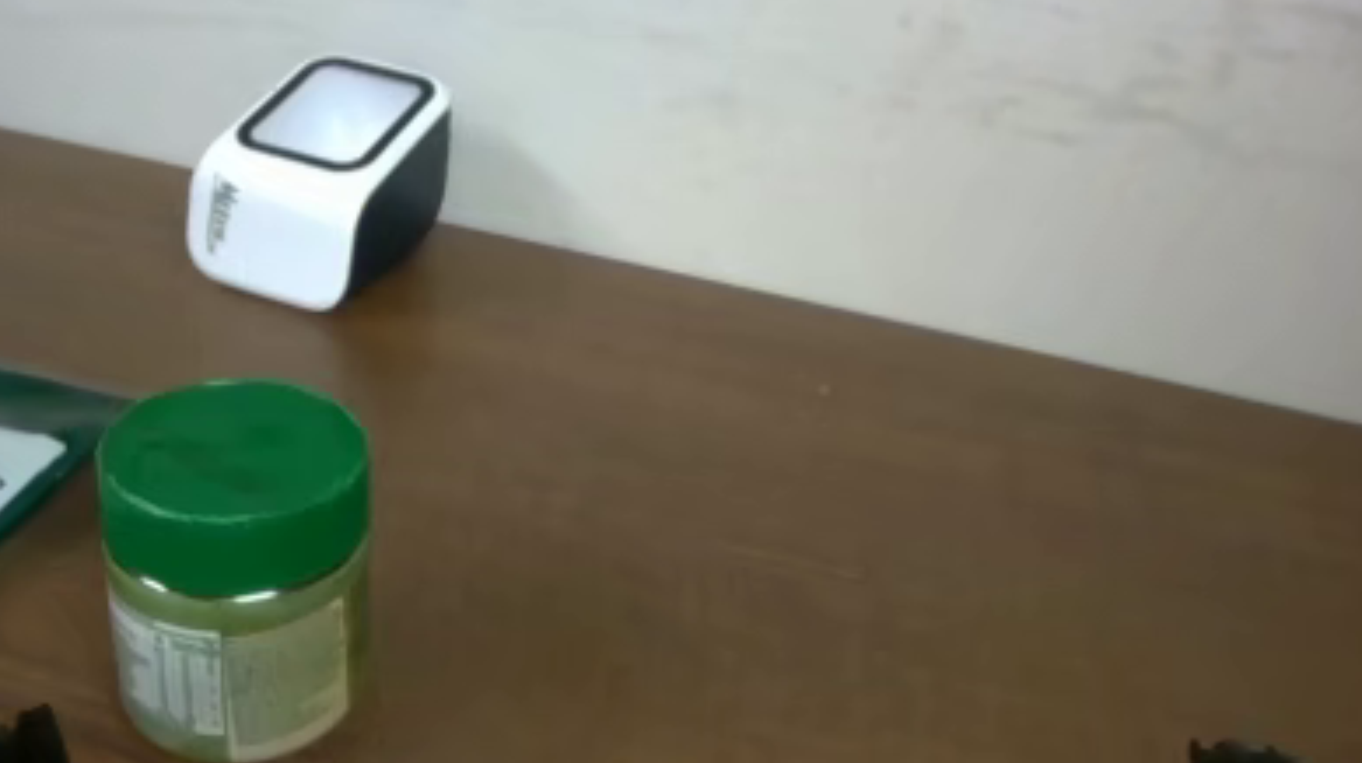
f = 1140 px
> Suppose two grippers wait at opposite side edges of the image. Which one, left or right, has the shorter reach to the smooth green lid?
Left.
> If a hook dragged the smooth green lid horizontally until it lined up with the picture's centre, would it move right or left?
Right.
